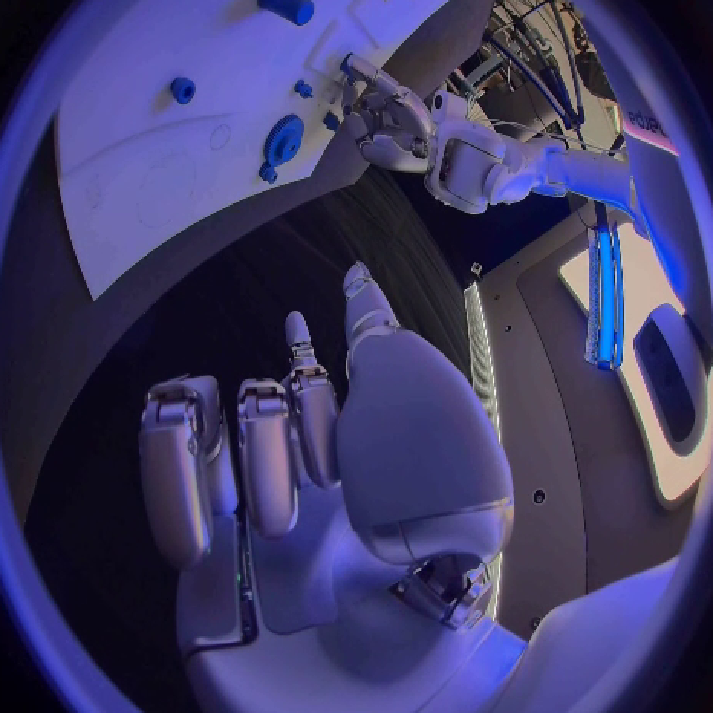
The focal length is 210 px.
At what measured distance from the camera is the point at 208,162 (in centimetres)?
13.3

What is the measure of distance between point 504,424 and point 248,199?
1685mm

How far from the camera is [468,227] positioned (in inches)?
81.69

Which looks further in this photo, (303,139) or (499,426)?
(499,426)

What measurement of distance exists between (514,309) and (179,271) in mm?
2342

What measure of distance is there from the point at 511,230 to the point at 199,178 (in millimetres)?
2968

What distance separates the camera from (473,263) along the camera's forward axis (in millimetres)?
2226

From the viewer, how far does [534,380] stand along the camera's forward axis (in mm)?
1209

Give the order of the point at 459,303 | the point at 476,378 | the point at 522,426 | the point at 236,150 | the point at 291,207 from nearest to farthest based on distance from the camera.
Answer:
1. the point at 236,150
2. the point at 291,207
3. the point at 522,426
4. the point at 476,378
5. the point at 459,303

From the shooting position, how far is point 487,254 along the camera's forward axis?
7.034 ft

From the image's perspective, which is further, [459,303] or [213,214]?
[459,303]

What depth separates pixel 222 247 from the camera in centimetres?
28.0

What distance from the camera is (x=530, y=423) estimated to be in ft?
3.591

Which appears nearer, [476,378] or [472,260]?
[476,378]

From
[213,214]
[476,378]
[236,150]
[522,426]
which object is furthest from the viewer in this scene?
[476,378]

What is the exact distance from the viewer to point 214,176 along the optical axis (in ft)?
0.505

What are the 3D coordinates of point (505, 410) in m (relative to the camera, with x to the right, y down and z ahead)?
(1.115, 0.321, 1.287)

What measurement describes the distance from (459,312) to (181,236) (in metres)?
2.316

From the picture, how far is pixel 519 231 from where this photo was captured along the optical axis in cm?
192.3

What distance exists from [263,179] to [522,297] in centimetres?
232.4

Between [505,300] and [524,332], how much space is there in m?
0.469

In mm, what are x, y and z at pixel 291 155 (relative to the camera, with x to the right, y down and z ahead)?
(-84, -213, 215)

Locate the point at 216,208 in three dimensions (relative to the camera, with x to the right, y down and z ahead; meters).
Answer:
(-0.171, -0.147, 0.193)
